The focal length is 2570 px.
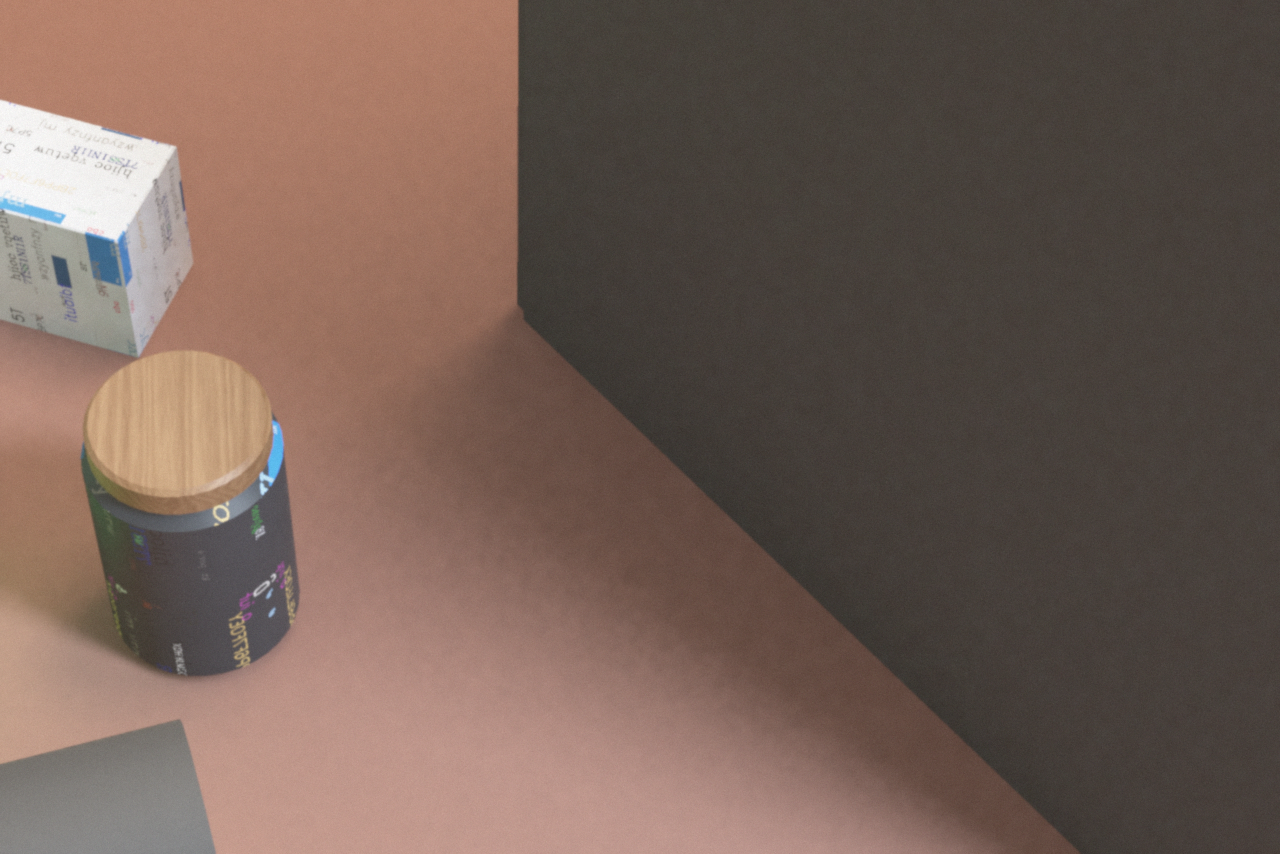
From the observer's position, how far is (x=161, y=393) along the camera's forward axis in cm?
98.0

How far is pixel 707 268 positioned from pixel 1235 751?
28.0 centimetres

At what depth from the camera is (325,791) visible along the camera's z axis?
101.9 cm

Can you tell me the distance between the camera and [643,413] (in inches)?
44.34

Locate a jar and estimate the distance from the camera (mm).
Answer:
(191, 512), 962 mm

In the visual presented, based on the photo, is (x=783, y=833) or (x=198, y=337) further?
(x=198, y=337)

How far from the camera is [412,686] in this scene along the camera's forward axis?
1051 millimetres

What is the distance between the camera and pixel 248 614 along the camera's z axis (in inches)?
40.22

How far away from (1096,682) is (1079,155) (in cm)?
23.3

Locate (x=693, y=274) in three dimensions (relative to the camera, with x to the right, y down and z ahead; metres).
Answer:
(0.021, -0.061, 1.027)

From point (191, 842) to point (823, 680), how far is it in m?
0.496

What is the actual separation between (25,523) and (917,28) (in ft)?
1.552

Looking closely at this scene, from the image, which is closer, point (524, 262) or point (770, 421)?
point (770, 421)

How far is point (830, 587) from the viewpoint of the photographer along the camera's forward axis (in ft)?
3.509

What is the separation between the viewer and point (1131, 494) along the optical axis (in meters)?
0.863

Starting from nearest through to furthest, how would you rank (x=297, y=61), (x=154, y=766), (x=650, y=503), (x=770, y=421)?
(x=154, y=766) → (x=770, y=421) → (x=650, y=503) → (x=297, y=61)

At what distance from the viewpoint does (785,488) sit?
105.7cm

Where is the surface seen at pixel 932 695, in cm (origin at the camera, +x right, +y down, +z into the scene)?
(11.9, 11.0, 104.7)
